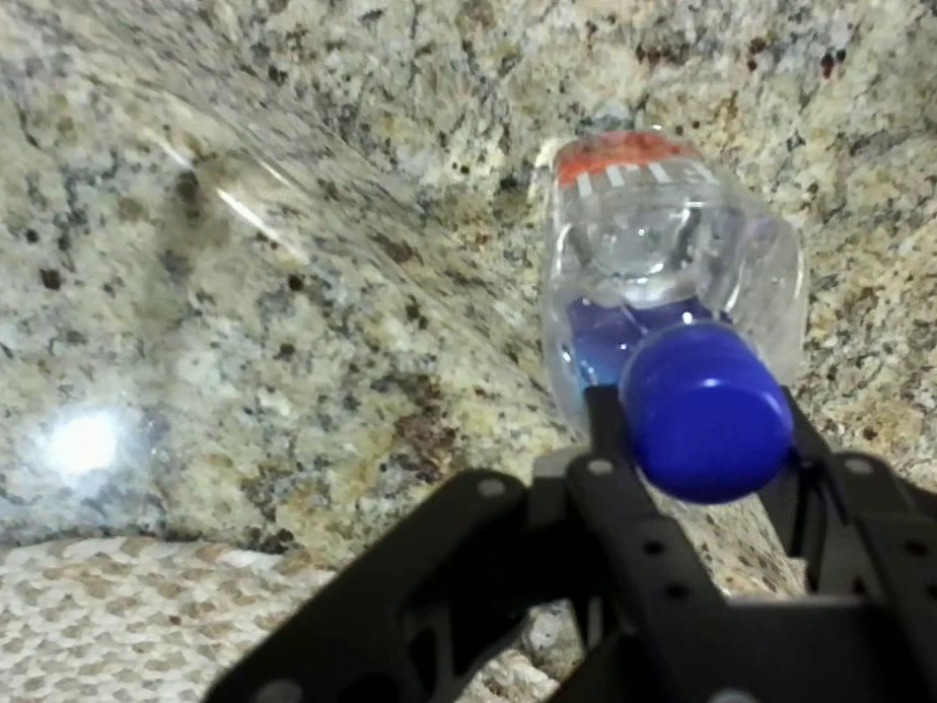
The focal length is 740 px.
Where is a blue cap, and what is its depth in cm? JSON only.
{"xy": [703, 399], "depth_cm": 13.4}
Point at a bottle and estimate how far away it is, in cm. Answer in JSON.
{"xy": [671, 305], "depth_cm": 17.9}
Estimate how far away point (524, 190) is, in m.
0.302
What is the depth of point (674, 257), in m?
0.184
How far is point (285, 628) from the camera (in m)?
0.089
